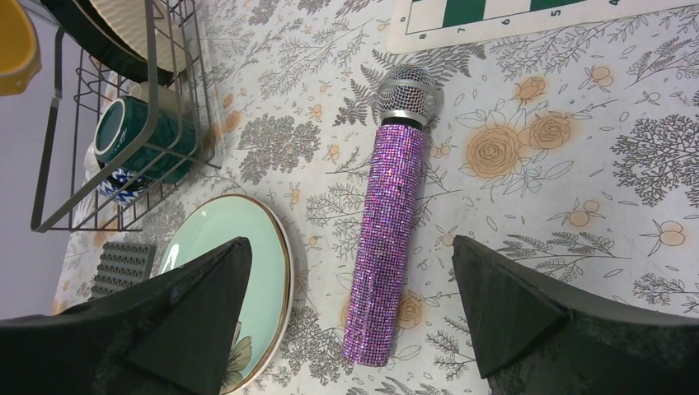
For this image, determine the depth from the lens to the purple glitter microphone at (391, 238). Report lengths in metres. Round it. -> Looks like 0.27 m.
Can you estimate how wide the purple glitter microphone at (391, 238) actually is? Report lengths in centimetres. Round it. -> 4 cm, roughly.
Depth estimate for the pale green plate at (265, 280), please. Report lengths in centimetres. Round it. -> Estimated at 35 cm.
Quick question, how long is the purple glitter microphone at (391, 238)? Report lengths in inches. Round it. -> That's around 9 in.
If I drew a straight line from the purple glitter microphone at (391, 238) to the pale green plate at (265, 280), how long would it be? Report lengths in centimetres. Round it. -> About 15 cm apart.
